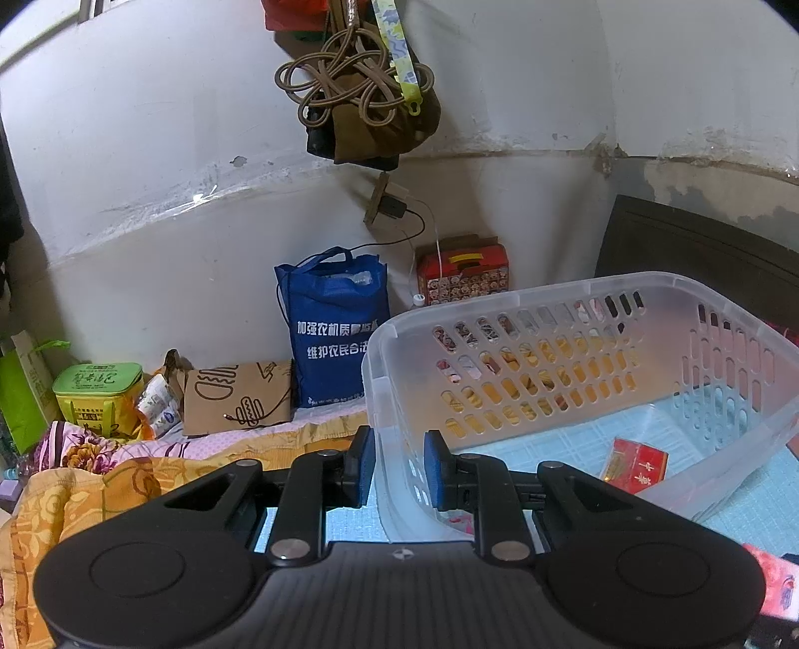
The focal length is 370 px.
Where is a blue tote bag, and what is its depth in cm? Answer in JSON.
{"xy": [337, 303], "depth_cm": 83.6}
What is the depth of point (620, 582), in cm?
4.4
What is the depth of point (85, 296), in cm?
74.1
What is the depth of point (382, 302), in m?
0.88
